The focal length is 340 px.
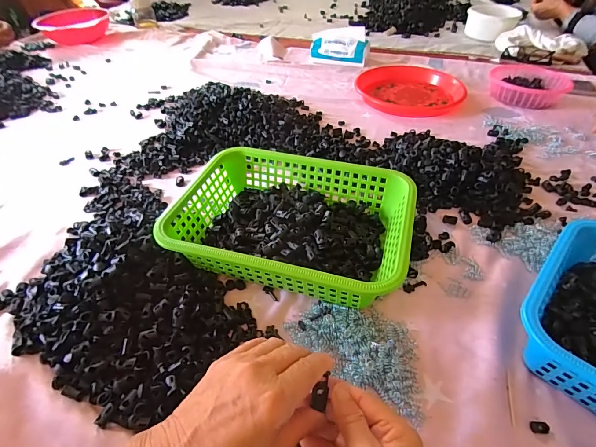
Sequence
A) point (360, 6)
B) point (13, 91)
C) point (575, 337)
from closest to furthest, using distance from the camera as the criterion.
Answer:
1. point (575, 337)
2. point (13, 91)
3. point (360, 6)

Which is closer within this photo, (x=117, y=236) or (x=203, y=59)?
(x=117, y=236)

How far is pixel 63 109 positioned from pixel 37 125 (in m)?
0.08

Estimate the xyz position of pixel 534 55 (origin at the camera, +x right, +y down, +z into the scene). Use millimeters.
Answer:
(700, -496, 1015)

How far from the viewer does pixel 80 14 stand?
46.76 inches

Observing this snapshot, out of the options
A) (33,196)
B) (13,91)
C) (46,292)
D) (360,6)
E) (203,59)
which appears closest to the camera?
(46,292)

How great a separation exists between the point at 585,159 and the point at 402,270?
1.783ft

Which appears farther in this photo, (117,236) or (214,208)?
(214,208)

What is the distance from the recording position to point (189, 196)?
45.7 cm

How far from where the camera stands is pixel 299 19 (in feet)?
4.29

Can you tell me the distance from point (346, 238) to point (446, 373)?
18.9cm

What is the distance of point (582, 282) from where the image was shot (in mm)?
382

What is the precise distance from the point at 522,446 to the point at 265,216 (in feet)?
1.21

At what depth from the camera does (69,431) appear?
31.2 centimetres

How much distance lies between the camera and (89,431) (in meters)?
0.31

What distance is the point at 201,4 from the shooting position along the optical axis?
1495 mm

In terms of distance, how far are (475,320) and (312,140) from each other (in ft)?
1.33

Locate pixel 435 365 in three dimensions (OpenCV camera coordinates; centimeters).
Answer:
(14.6, 15.1, 36.0)

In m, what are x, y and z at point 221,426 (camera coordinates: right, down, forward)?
(-0.048, 0.127, 0.211)

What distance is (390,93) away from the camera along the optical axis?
835 millimetres

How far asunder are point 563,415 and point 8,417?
0.53 metres

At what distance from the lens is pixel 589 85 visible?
88.1 cm

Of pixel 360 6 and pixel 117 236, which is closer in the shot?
pixel 117 236
